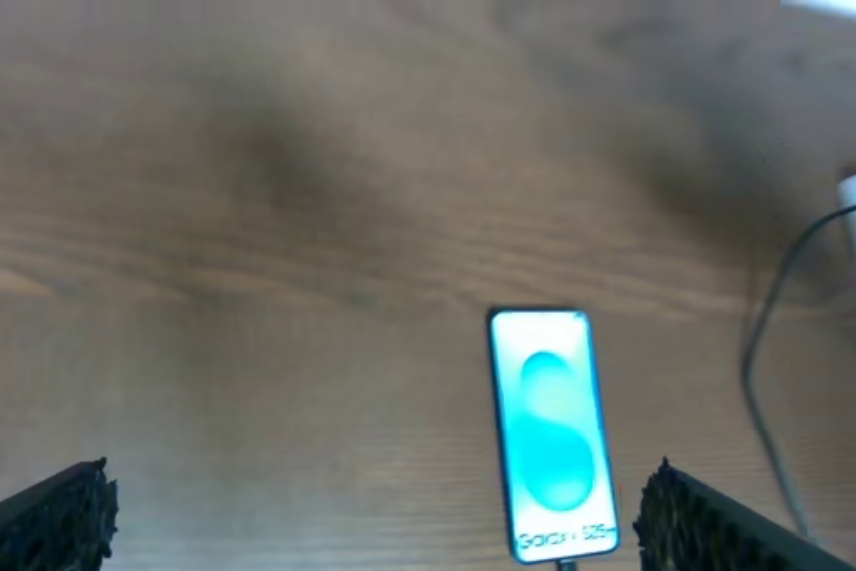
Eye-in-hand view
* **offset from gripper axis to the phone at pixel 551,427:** right: 0.110 meters, down: 0.155 meters
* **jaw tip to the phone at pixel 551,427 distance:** 0.284 meters
